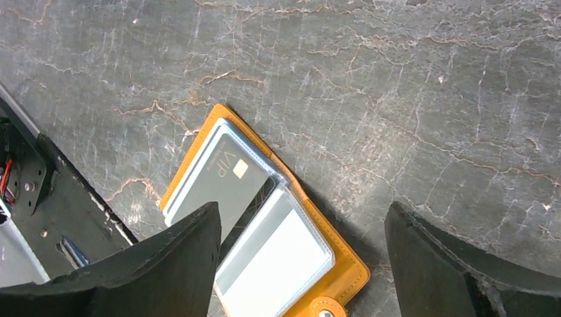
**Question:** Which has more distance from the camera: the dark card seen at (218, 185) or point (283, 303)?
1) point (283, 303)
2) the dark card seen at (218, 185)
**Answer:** 2

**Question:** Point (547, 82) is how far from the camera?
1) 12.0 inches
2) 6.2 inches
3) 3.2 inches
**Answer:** 2

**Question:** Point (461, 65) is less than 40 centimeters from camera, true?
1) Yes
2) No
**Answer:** 1

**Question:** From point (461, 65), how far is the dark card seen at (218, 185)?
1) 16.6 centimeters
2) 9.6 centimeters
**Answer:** 1

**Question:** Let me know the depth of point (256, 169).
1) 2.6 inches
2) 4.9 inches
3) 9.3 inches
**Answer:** 3

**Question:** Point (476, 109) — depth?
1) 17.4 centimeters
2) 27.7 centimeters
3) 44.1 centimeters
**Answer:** 1

